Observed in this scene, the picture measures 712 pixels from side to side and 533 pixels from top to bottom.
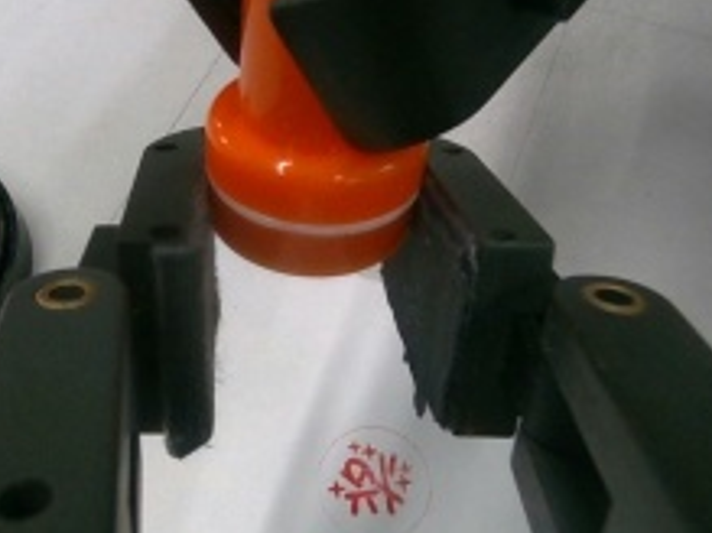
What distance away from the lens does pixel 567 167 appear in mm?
196

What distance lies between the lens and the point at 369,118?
69mm

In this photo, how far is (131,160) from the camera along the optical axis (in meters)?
0.191

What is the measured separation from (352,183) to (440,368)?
0.028 meters

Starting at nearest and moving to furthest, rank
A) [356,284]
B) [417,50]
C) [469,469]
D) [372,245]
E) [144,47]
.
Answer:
[417,50], [372,245], [469,469], [356,284], [144,47]

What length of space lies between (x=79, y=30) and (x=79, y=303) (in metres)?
0.176

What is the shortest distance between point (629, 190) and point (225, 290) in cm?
10.7

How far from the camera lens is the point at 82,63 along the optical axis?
20.8cm

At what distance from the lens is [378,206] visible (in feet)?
0.275

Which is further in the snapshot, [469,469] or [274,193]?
[469,469]

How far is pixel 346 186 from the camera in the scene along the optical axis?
79mm

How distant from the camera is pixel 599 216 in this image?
18.9 centimetres

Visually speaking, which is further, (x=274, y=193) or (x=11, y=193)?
(x=11, y=193)

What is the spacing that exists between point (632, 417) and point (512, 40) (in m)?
0.036

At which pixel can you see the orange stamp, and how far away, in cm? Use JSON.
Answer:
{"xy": [303, 173], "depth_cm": 7.8}

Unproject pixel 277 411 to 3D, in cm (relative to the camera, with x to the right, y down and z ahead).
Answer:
(-1.8, 3.3, 16.0)

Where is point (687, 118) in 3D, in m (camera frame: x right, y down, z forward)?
(0.089, -0.040, 0.205)

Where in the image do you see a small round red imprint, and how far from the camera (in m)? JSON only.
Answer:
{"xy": [372, 482], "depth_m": 0.153}

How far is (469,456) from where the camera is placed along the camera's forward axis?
15.7cm
